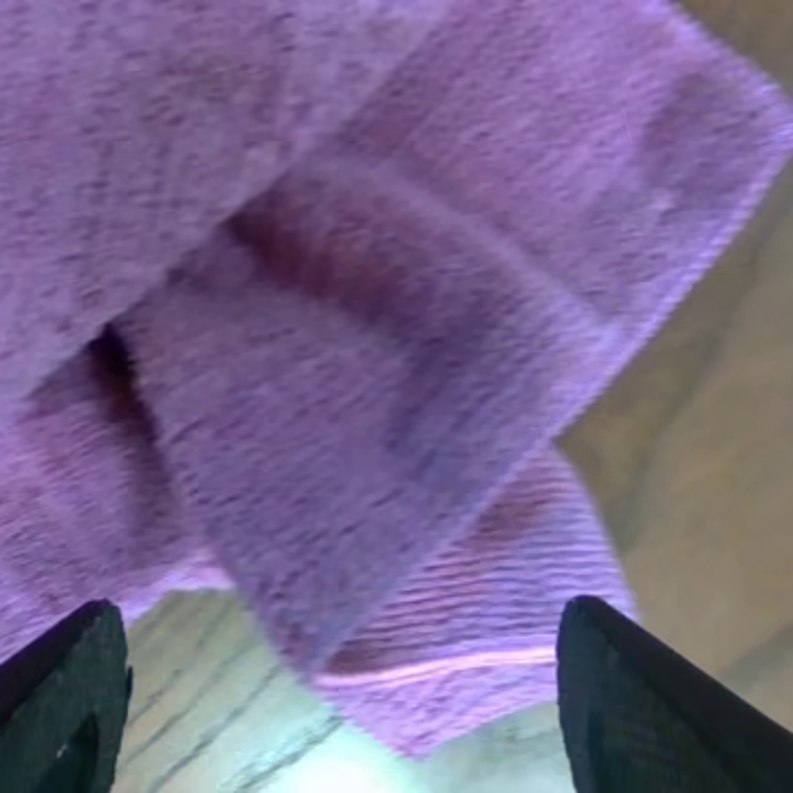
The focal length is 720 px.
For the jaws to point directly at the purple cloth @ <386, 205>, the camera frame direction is up.
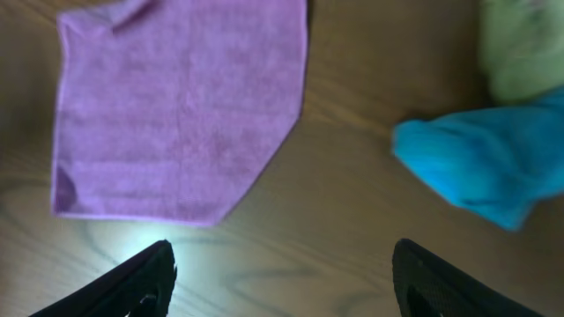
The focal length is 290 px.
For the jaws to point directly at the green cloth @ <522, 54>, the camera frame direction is up.
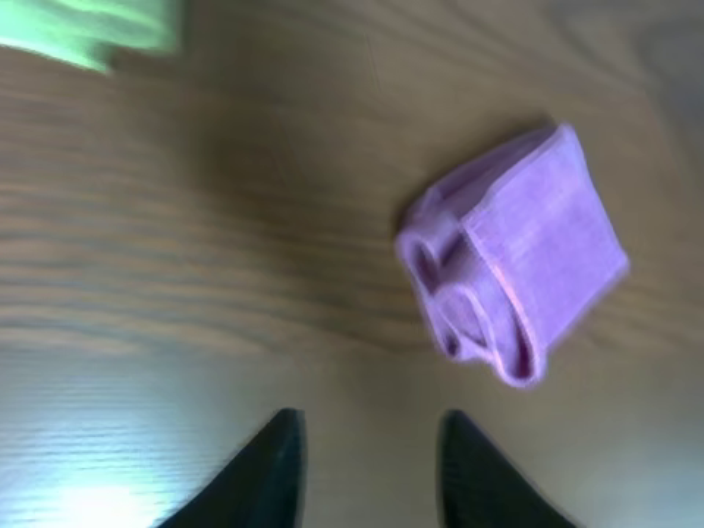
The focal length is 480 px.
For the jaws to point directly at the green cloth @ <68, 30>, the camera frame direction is up.
